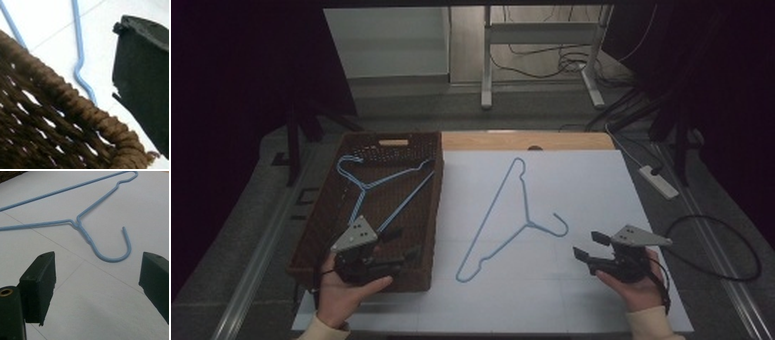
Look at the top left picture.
Which one is deeper in the image, the spot at x=165, y=82 or the spot at x=69, y=104? Tell me briefly. Answer: The spot at x=69, y=104 is deeper.
Is the spot at x=158, y=162 out past 700 millimeters from the camera? (Y/N) Answer: N
Could you tell me how far apart the spot at x=92, y=95 and the spot at x=69, y=104 really are (mm)? Roughly is fine. Tell me briefly. Answer: I get 157 millimeters.
